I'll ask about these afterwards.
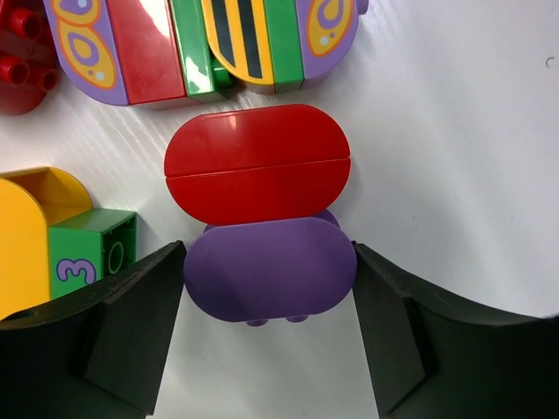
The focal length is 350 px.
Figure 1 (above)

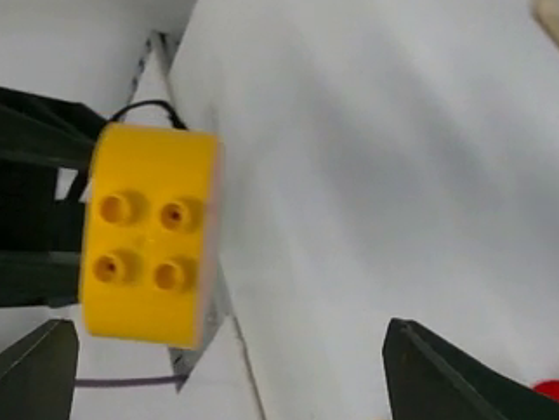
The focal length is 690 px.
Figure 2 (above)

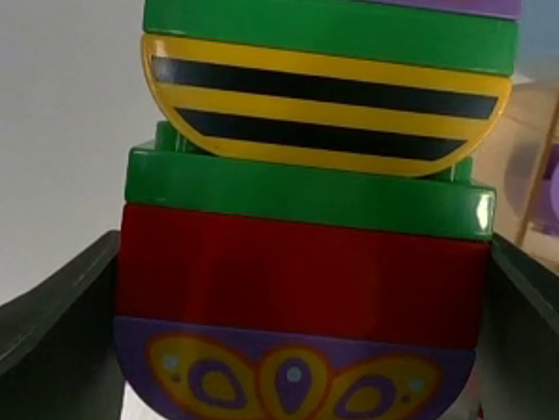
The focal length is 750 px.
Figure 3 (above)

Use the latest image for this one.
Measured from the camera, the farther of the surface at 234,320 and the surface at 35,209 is the surface at 35,209.
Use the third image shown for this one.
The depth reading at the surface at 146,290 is 127 millimetres.
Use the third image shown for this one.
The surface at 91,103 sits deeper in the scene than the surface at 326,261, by 157 millimetres.
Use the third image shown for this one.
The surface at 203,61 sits 120 millimetres from the camera.
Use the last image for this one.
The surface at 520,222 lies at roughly 273 millimetres from the camera.
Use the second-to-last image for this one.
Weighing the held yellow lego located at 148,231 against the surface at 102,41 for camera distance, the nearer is the held yellow lego located at 148,231.
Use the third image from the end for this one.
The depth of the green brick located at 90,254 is 124 millimetres.
